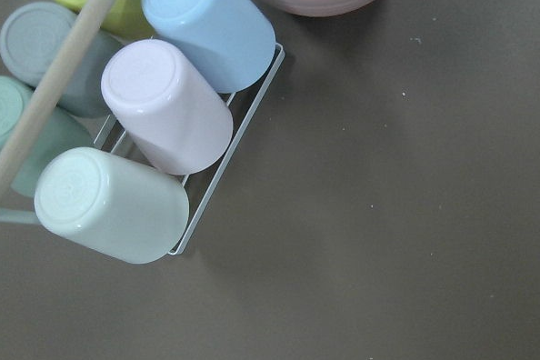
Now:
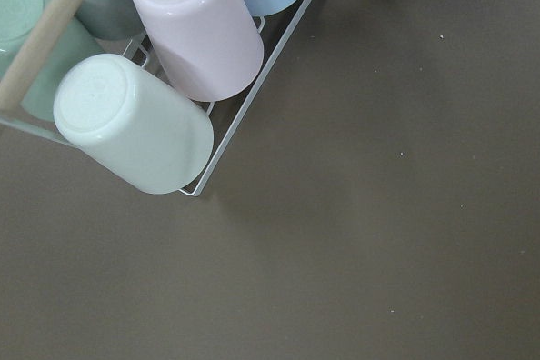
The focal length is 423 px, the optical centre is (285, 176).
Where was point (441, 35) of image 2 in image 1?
[403, 93]
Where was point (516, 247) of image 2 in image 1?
[484, 293]
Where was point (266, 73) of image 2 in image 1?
[241, 134]
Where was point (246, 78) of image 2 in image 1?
[217, 151]
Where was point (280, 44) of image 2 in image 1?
[251, 109]
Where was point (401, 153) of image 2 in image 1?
[370, 206]
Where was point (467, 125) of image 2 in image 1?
[431, 176]
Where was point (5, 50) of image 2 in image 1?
out of view
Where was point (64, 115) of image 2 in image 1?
[44, 207]
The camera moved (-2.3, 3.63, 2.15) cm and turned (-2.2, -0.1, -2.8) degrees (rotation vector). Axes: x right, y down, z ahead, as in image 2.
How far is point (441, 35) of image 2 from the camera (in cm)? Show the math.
In image 1: (403, 93)
Lens distortion: small
Without the rotation = (403, 93) rotated by (2.2, 0.1, 2.8) degrees = (409, 82)
Parallax in y = 82 - 35 = 47 px
Pixels from centre = 82 - 176 = -94 px
Depth = (focal length × move down - pixels from centre × move ahead) / parallax = (423 × 3.63 - (-94) × 2.15) / 47 = (1535.49 - (-202.1)) / 47 = 1737.59 / 47 = 37.0 cm
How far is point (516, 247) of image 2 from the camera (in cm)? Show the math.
In image 1: (484, 293)
Lens distortion: small
Without the rotation = (484, 293) rotated by (2.2, 0.1, 2.8) degrees = (477, 285)
Parallax in x = 477 - 516 = -39 px
Pixels from centre = 477 - 285 = 192 px
Depth = (focal length × move right - pixels from centre × move ahead) / parallax = (423 × (-2.3) - 192 × 2.15) / (-39) = (-972.9 - 412.8) / (-39) = -1385.7 / (-39) = 35.5 cm
